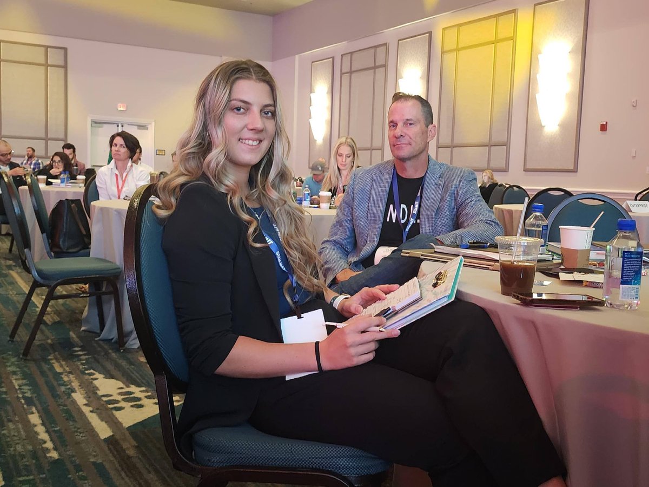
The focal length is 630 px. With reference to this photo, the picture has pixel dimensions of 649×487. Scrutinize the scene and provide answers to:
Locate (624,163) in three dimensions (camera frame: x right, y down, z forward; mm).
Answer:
(3832, -1019, 8055)

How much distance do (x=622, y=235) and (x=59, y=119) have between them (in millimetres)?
13830

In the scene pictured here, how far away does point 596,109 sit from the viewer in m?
8.36

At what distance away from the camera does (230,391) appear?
1356 mm

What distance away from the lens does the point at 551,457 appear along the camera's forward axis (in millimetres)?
1166

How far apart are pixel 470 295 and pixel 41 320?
2.99m

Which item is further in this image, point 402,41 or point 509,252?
point 402,41

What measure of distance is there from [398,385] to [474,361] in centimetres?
16

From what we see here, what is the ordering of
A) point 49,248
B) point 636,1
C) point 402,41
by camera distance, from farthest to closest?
1. point 402,41
2. point 636,1
3. point 49,248

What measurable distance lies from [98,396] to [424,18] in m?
9.61

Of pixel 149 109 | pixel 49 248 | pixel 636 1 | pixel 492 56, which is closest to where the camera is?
pixel 49 248

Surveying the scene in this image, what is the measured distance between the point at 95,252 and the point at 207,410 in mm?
3145

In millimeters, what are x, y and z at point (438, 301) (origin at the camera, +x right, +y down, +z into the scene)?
(238, 120, 1311)

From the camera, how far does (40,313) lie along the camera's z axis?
3707 millimetres

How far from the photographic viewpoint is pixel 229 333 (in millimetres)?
1312

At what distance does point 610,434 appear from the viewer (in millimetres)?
1119

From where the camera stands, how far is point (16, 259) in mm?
7441

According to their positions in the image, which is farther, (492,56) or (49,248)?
(492,56)

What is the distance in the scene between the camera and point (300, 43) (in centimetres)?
1431

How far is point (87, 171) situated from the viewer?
36.3ft

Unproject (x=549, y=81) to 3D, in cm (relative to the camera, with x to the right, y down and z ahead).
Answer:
(316, -228, 886)

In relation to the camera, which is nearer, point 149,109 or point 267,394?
point 267,394

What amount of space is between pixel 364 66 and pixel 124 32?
5.53m
